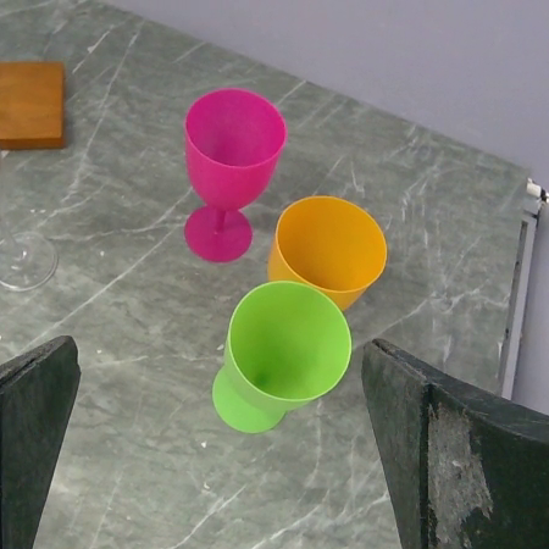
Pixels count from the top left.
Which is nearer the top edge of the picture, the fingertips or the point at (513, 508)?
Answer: the fingertips
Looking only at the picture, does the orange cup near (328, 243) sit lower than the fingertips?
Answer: no
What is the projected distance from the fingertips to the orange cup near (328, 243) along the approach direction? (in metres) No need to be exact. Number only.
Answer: 0.20
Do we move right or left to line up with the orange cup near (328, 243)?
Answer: right
